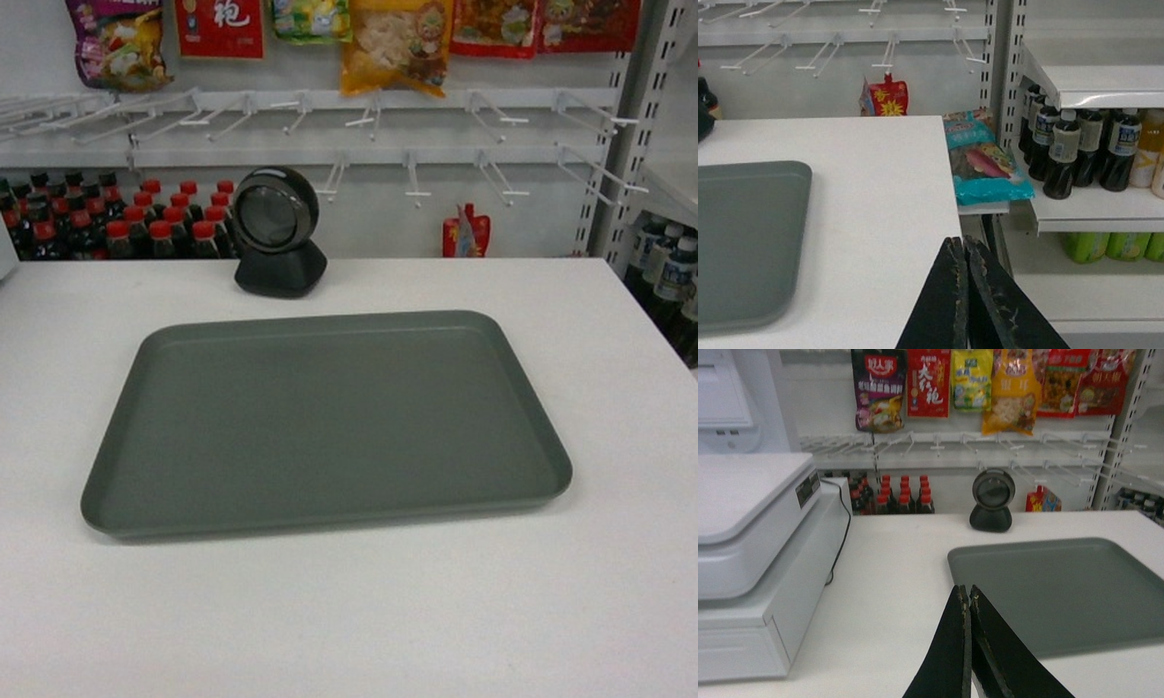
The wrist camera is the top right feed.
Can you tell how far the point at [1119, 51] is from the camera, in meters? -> 1.03
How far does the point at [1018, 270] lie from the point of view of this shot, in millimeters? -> 1230
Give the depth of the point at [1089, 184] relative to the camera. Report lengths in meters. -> 1.08
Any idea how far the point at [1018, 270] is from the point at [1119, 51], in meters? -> 0.59
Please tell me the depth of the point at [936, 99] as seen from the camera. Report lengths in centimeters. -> 118
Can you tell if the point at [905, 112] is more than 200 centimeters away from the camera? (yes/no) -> No.
